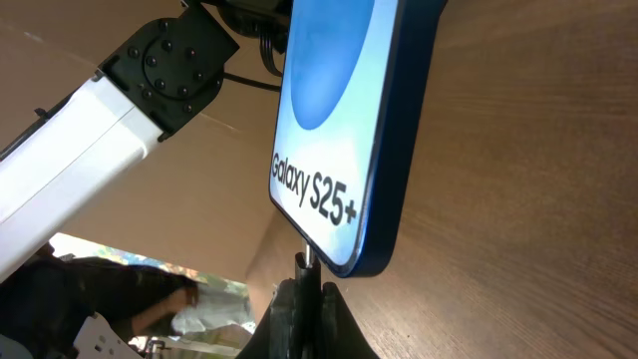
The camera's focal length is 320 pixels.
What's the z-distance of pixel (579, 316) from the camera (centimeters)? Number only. 23.1
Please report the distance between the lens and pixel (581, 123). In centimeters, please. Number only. 27.9
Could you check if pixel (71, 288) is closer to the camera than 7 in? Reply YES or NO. NO
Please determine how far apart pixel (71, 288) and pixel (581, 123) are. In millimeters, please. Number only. 493
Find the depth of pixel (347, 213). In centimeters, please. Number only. 6.5
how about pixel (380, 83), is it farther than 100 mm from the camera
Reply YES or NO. NO
